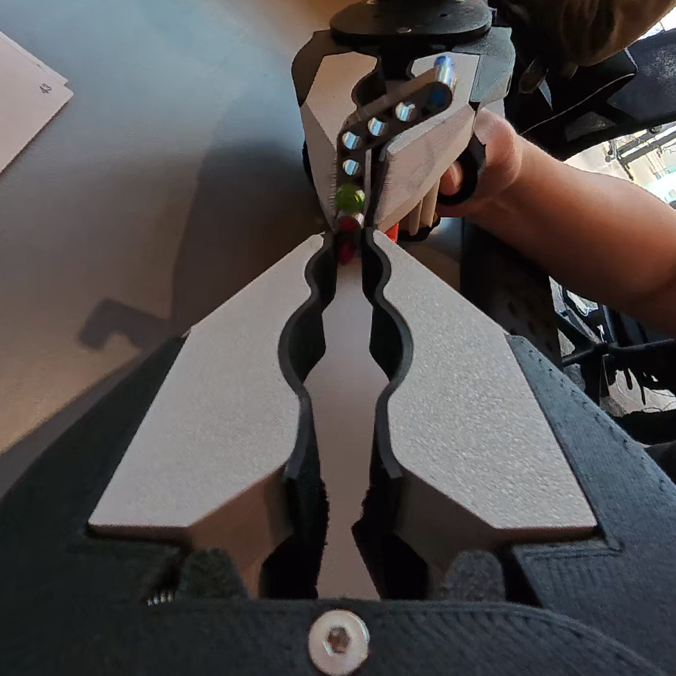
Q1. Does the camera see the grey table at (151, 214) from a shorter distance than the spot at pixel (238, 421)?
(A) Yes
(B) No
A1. B

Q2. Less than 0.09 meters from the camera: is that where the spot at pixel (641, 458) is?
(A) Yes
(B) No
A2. A

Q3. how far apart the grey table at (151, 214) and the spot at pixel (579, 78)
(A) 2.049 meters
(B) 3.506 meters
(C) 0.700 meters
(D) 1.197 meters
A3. D

